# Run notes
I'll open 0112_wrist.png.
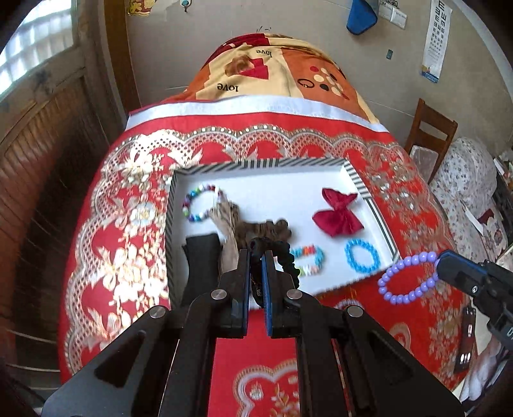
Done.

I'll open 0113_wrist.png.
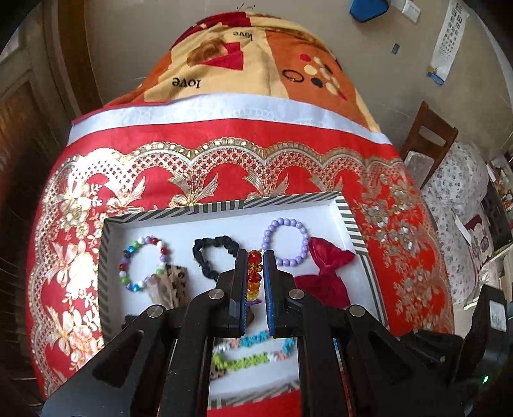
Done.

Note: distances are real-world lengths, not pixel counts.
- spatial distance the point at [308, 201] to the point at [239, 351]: 21.8 cm
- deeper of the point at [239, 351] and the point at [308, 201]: the point at [308, 201]
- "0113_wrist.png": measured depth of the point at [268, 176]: 29.4 cm
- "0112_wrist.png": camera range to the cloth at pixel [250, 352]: 19.4 cm
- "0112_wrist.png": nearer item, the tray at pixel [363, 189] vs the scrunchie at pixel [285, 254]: the scrunchie
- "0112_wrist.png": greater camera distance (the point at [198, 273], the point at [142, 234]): the point at [142, 234]
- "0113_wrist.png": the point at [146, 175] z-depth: 25.3 cm
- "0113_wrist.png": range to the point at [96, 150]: 24.1 cm
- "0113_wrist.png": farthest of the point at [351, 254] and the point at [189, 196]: the point at [189, 196]
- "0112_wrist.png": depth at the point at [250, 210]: 31.1 cm
